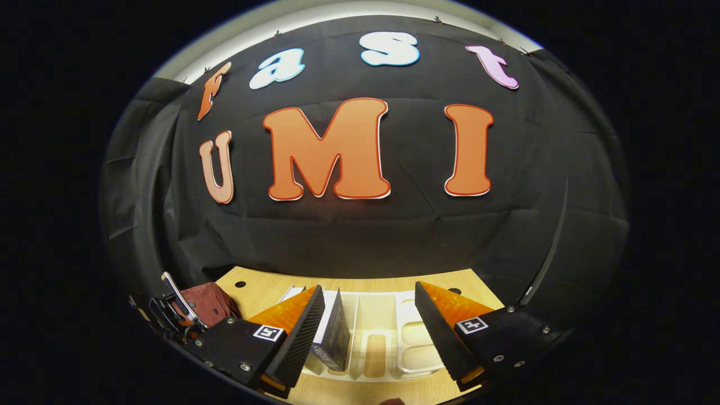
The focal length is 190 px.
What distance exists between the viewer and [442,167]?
1.377 feet

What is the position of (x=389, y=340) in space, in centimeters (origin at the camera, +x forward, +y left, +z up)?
(32.6, -7.1, -36.9)

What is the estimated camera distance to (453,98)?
14.16 inches

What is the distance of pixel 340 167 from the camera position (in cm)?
44.0

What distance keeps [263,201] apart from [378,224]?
36.3 cm

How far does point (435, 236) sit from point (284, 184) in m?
0.475

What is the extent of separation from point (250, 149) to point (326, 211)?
332 millimetres

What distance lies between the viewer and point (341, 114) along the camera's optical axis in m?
0.399

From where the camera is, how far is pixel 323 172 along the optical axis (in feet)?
1.480

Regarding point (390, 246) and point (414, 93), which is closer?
point (414, 93)

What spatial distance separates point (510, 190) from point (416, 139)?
36.9cm

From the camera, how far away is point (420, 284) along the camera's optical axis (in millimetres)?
134

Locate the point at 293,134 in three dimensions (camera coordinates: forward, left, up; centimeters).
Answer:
(42.7, 17.9, 22.2)

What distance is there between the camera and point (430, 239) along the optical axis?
515mm

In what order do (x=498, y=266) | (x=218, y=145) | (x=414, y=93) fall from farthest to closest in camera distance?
(x=498, y=266) → (x=218, y=145) → (x=414, y=93)

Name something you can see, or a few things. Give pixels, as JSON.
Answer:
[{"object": "schoolbag", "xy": [208, 301]}, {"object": "bookshelf", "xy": [405, 349]}, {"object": "book", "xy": [334, 332]}]

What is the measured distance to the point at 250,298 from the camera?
0.498 metres
